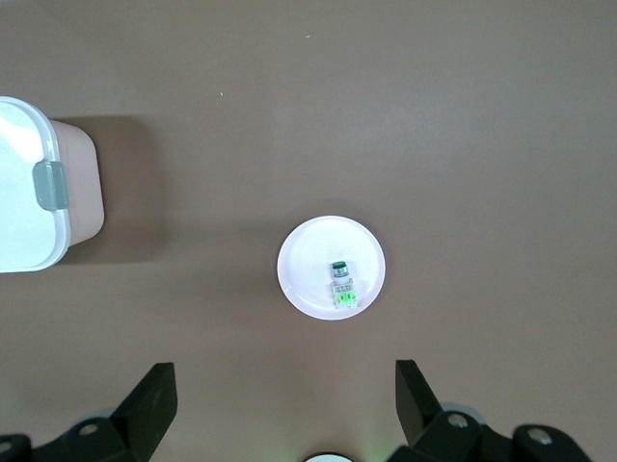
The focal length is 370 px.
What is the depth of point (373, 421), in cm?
70.4
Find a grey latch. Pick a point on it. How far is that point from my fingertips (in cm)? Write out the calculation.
Where the fingertips would meet: at (286, 368), depth ≈ 16.4 cm
Grey latch: at (50, 182), depth ≈ 49.3 cm
Forward = object depth − fingertip depth = 49.3 − 16.4 = 32.9 cm
Right of the fingertips ≈ -33.6 cm
Down from the fingertips ≈ -12.7 cm
Straight-line distance = √(forward² + right² + down²) = √(32.9² + (-33.6)² + (-12.7)²) = 48.7 cm
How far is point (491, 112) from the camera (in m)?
0.599
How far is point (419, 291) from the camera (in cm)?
65.6
